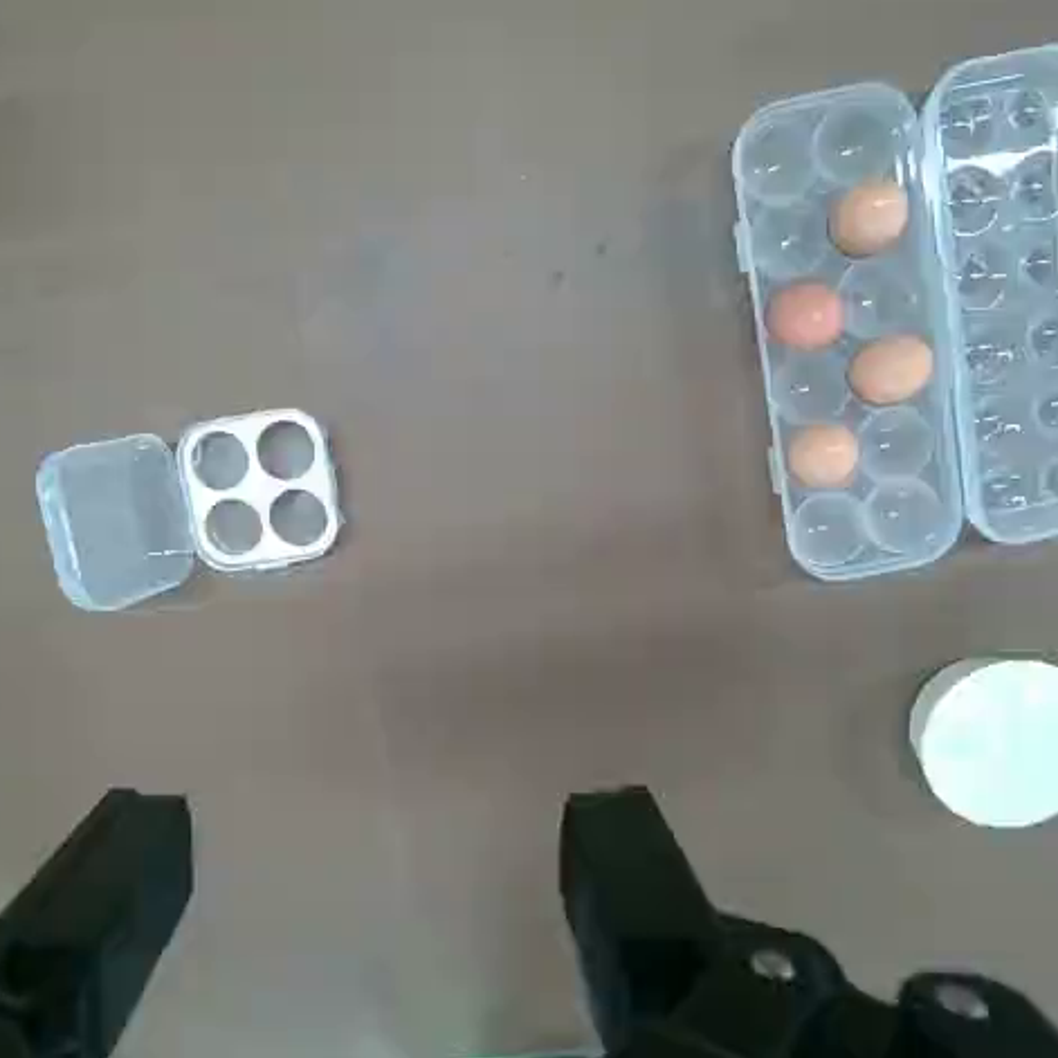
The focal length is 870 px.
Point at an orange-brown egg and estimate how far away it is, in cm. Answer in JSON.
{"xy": [823, 454], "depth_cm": 54.5}
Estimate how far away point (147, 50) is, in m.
0.570
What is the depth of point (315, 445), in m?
0.577
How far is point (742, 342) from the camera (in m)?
0.579
